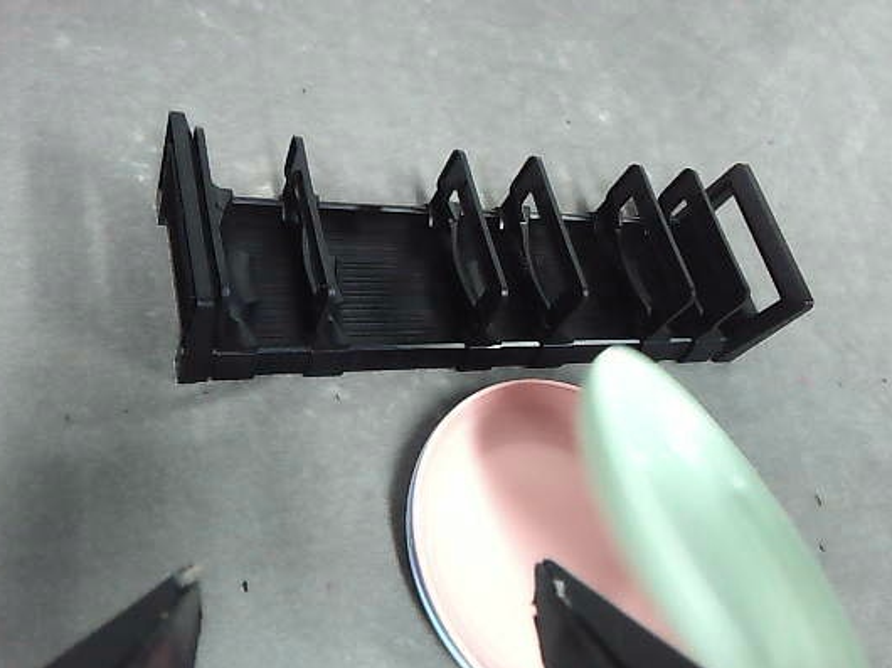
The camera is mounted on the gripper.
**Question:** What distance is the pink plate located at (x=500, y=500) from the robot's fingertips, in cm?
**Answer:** ~33.0 cm

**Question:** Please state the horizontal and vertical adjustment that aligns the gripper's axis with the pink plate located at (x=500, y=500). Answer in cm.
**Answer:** 7.5 cm right / 13.6 cm down

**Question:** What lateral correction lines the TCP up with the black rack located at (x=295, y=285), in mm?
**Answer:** 46 mm left

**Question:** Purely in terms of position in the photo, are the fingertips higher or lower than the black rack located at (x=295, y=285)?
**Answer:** lower

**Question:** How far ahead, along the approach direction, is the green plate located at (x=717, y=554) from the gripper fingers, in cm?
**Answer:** ~21.8 cm

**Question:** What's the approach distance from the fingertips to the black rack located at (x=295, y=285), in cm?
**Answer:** ~35.3 cm

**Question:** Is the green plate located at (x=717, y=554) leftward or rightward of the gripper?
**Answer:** right

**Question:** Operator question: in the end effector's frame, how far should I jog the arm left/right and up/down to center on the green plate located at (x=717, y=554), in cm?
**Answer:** 16.8 cm right / 12.8 cm down

